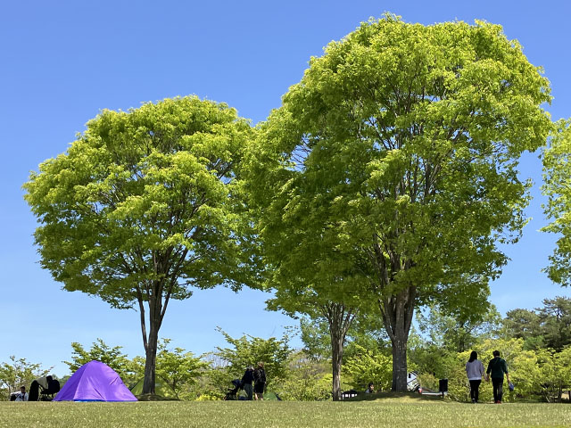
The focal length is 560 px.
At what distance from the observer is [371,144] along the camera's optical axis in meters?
23.7

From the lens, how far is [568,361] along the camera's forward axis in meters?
52.2

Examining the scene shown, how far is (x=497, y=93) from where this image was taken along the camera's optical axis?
75.0 ft

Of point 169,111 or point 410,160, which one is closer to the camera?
point 410,160

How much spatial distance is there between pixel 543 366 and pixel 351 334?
18.9 m

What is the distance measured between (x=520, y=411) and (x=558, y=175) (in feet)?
76.6

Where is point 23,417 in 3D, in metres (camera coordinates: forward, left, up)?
(12.01, 5.62, -4.38)

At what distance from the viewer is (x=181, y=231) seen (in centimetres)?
3039

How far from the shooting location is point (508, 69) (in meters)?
22.8

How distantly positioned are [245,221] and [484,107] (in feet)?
48.0

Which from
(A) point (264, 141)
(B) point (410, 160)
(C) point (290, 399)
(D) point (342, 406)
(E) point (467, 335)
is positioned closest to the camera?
(D) point (342, 406)

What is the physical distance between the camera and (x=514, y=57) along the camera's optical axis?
24062mm

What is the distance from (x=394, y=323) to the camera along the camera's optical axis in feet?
81.4

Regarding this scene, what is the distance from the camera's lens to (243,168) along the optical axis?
29219 millimetres

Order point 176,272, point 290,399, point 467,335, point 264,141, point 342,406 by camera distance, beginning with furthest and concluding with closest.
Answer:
1. point 467,335
2. point 290,399
3. point 176,272
4. point 264,141
5. point 342,406

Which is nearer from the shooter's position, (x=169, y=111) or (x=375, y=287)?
(x=375, y=287)

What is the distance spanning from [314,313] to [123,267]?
609 inches

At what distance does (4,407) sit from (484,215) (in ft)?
61.1

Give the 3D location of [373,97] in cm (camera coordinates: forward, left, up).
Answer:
(2433, -382, 507)

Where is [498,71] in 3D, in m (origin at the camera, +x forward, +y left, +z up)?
(22.42, -8.53, 5.71)

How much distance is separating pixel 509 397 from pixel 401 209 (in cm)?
3871

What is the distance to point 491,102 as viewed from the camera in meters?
21.5

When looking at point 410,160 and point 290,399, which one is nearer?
point 410,160
